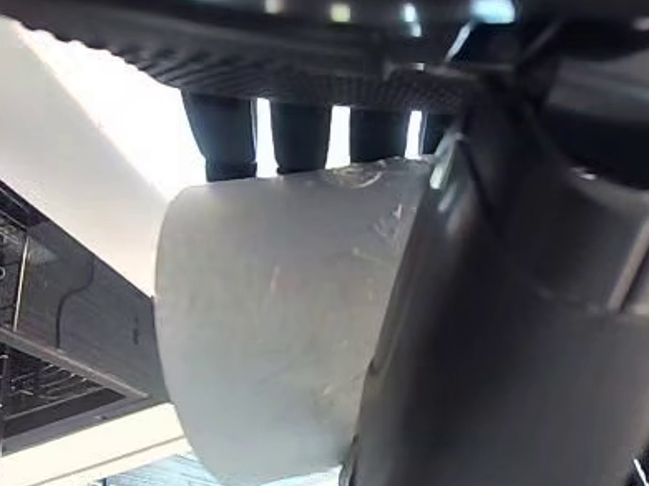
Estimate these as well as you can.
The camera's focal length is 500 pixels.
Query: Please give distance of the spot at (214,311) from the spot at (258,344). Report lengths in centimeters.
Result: Approx. 1.1 centimeters.
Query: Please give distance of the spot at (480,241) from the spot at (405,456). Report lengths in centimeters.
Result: Approx. 3.2 centimeters.
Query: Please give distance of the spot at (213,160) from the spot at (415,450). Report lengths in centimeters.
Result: Approx. 8.0 centimeters.
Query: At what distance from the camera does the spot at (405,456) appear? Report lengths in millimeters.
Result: Approx. 66 millimeters.
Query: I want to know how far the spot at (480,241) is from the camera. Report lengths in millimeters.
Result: Approx. 51 millimeters.
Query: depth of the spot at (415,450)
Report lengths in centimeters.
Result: Approx. 6.4 centimeters.
